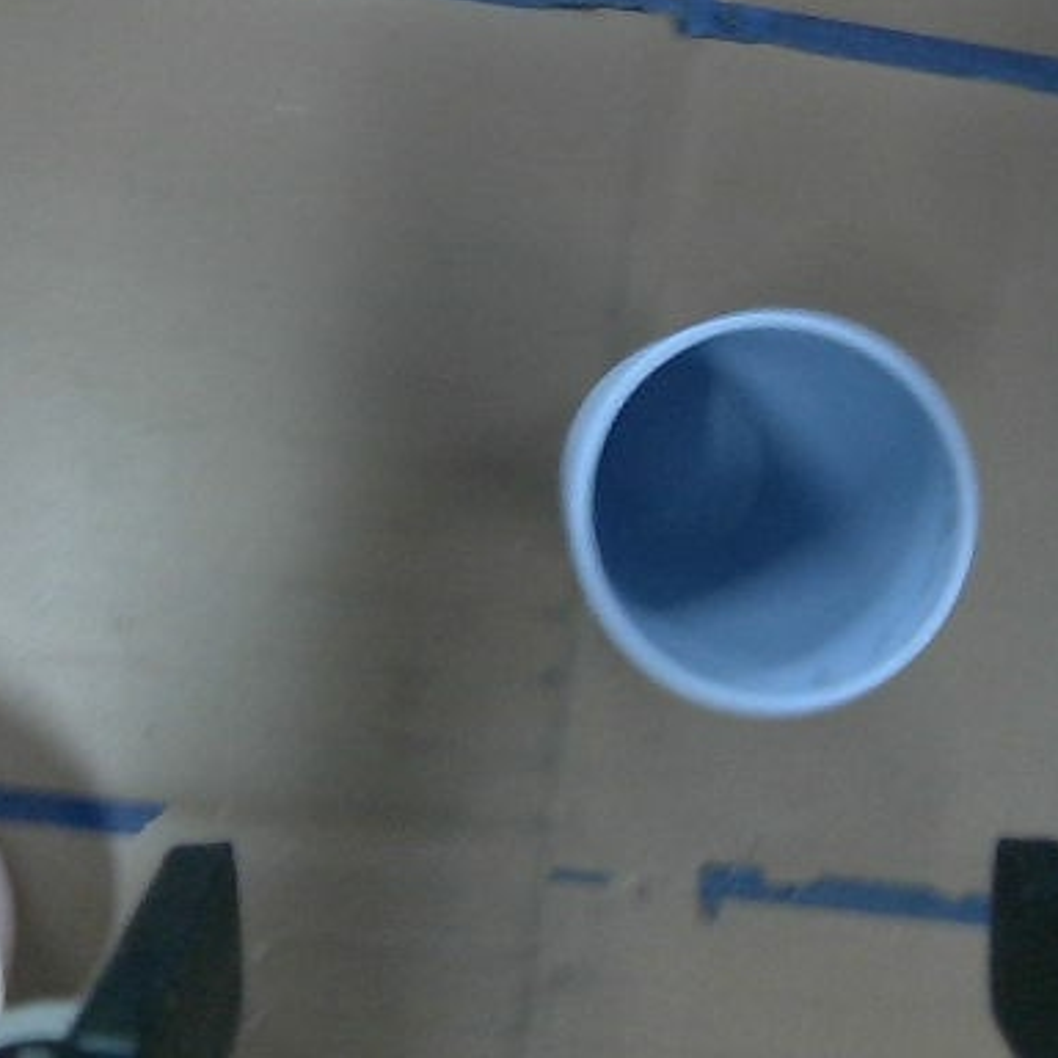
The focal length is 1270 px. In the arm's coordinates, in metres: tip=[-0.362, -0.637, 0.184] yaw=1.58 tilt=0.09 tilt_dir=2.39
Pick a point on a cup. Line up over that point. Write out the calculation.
Cup: at (770, 472)
Where the gripper would land: (523, 585)
Error right in the picture ≈ 0.067 m
Error up in the picture ≈ 0.030 m
Picture right, in the arm's axes = (cos(yaw), sin(yaw)) = (cos(1.58), sin(1.58)) = (-0.009, 1.000)
Picture up, in the arm's axes = (-sin(yaw), cos(yaw)) = (-1.000, -0.009)
Move = error right × picture right + error up × picture up = 0.067 × (-0.009, 1.000) + 0.030 × (-1.000, -0.009) = (-0.031, 0.067) m
New position = tip + move = (-0.362, -0.637) + (-0.031, 0.067) = (-0.393, -0.570) m
Length of the move = √((-0.031)² + 0.067²) = 0.074 m
Lined up already (within 0.02 m)? 0.074 ≥ 0.02, so no
